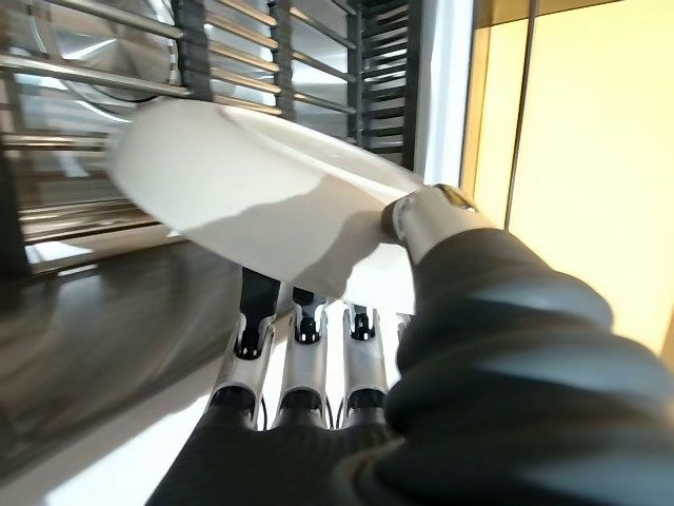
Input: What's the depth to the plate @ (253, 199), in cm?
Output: 10.2 centimeters
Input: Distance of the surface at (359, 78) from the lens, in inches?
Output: 12.3 inches
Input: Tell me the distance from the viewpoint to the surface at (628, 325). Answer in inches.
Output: 15.9 inches
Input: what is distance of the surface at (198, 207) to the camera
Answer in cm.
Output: 10.3 centimeters
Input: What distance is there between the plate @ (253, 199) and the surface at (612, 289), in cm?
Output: 48.0 centimeters
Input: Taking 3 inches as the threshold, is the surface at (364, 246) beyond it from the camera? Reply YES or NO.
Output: YES
